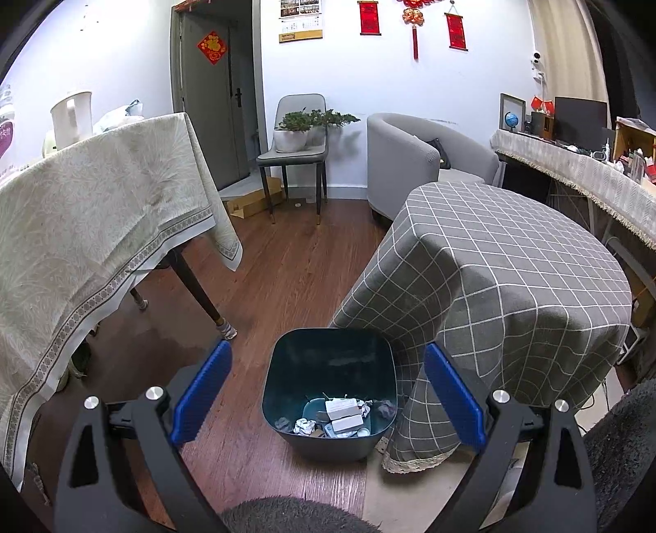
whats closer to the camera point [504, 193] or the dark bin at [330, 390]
Going with point [504, 193].

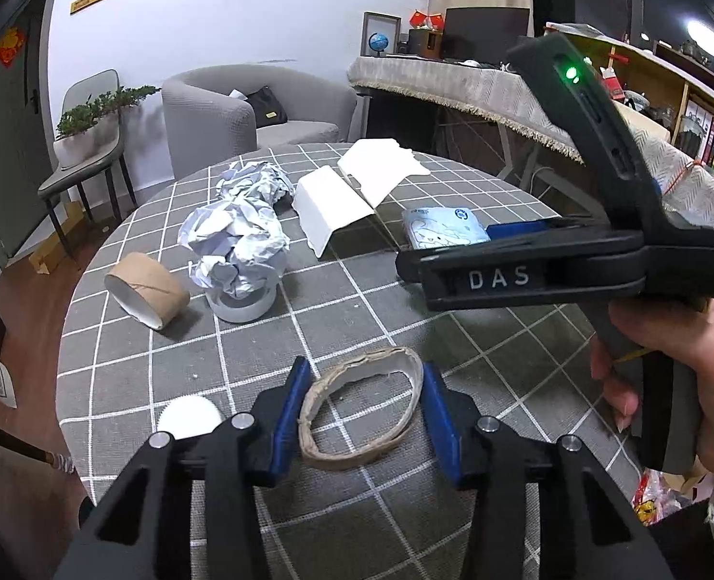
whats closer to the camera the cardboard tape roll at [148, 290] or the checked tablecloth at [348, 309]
Going with the cardboard tape roll.

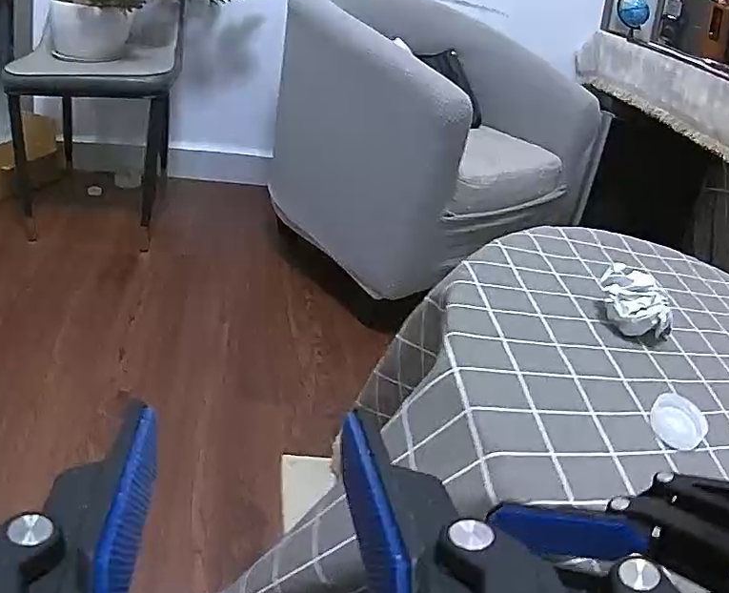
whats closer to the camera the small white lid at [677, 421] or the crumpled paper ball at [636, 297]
Going with the small white lid.

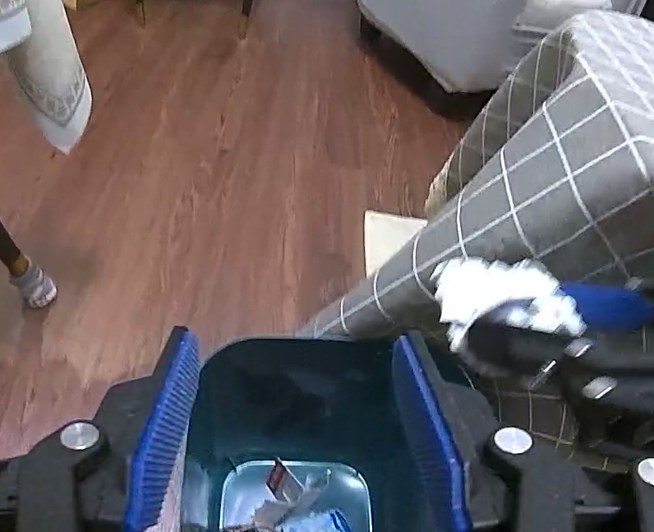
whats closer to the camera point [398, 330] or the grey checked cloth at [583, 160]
Going with the grey checked cloth at [583, 160].

